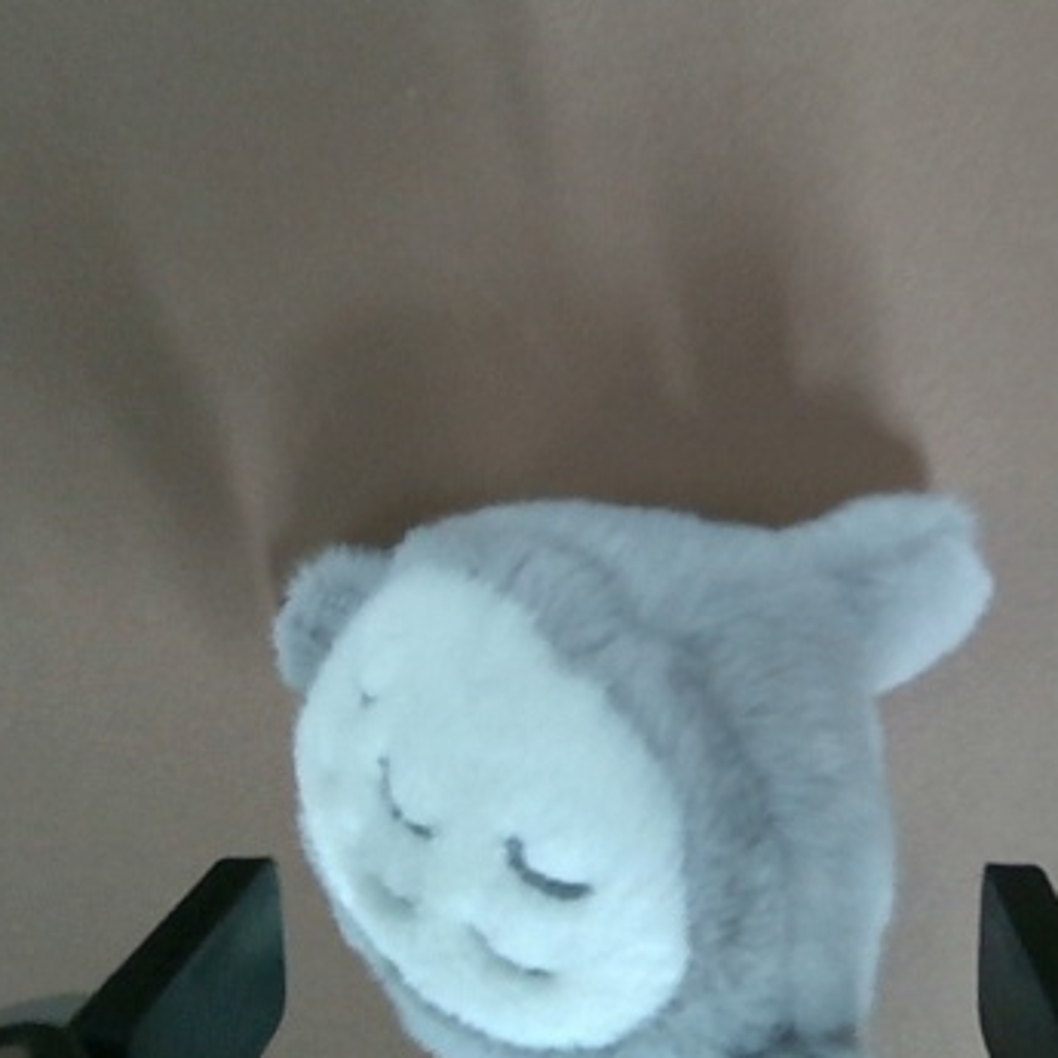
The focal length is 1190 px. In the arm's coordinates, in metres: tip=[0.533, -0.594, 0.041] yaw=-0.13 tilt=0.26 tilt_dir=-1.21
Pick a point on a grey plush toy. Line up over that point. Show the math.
Grey plush toy: pixel (605, 838)
Spot straight below the gripper: (631, 931)
Gap right in the picture ≈ -0.003 m
Gap up in the picture ≈ 0.027 m
Picture right, in the arm's axes = (cos(yaw), sin(yaw)) = (cos(-0.13), sin(-0.13)) = (0.992, -0.130)
Picture up, in the arm's axes = (-sin(yaw), cos(yaw)) = (0.130, 0.992)
Move = gap right × picture right + gap up × picture up = -0.003 × (0.992, -0.130) + 0.027 × (0.130, 0.992) = (0.001, 0.027) m
Target = tip + move = (0.533, -0.594) + (0.001, 0.027) = (0.534, -0.567) m
Length of the move = √(0.001² + 0.027²) = 0.027 m
Lined up before moving (within 0.02 m)? 0.027 ≥ 0.02, so no
